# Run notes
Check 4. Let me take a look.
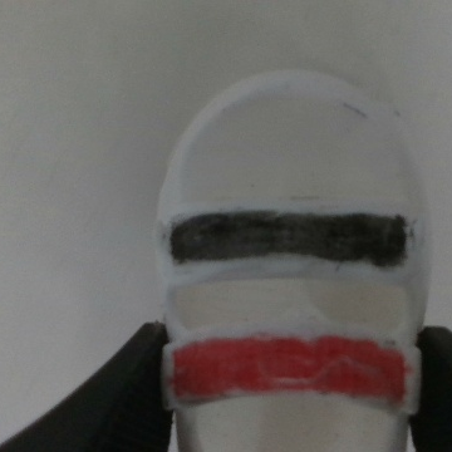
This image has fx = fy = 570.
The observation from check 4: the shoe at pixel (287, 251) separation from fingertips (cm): 4
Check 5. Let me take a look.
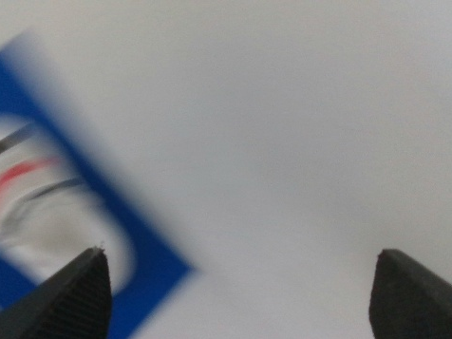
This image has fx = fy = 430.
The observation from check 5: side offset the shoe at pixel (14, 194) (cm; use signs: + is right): -13
